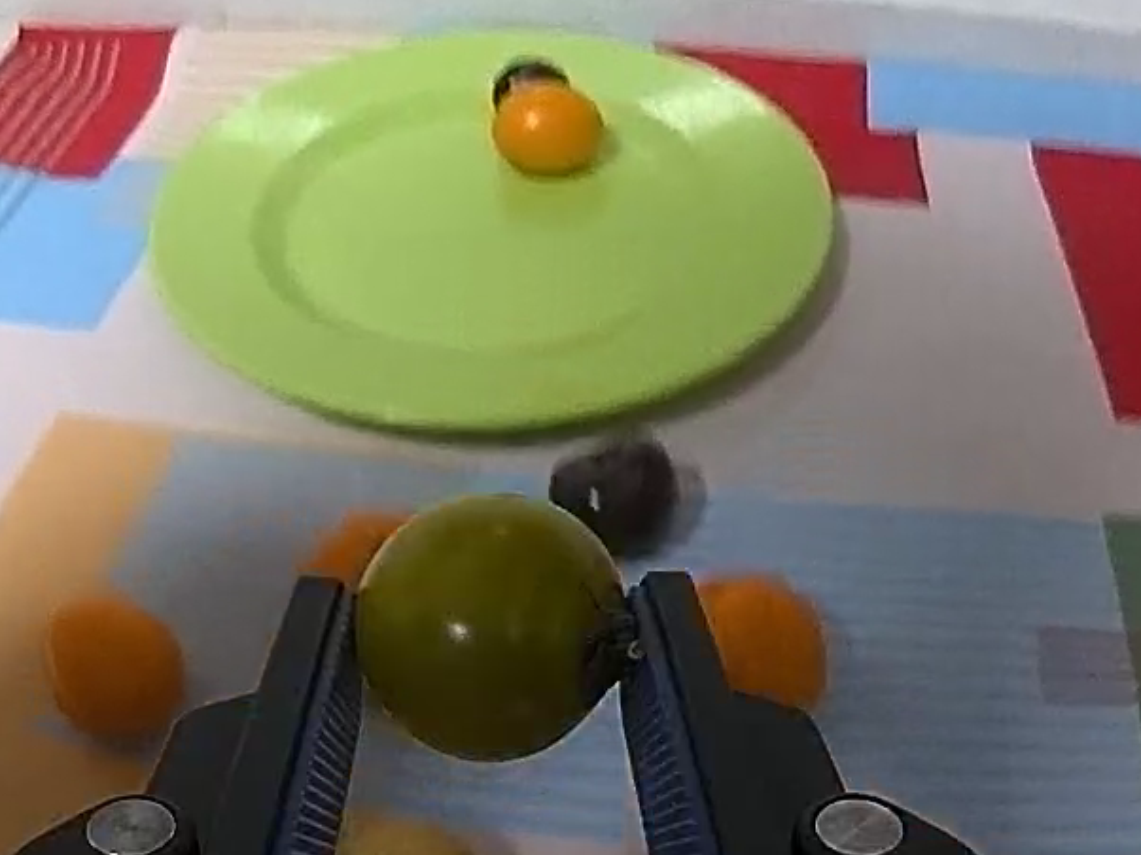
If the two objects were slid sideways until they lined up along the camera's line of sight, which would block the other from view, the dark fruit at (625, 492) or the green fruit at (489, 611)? the green fruit
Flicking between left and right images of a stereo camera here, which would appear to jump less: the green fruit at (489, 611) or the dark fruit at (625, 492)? the dark fruit
